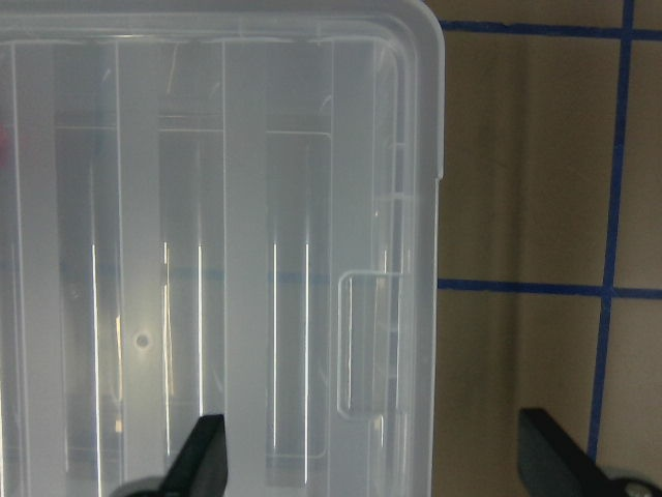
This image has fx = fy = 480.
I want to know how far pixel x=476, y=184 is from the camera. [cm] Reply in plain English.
It's roughly 44.6 centimeters from the lens.
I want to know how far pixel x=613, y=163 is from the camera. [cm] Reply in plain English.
It's roughly 44.3 centimeters from the lens.
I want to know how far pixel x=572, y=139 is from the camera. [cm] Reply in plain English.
It's roughly 44.1 centimeters from the lens.
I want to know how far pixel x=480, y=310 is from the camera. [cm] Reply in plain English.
It's roughly 45.5 centimeters from the lens.
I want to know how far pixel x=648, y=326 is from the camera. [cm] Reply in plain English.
It's roughly 45.5 centimeters from the lens.
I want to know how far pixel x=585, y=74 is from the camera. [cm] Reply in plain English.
It's roughly 43.7 centimeters from the lens.
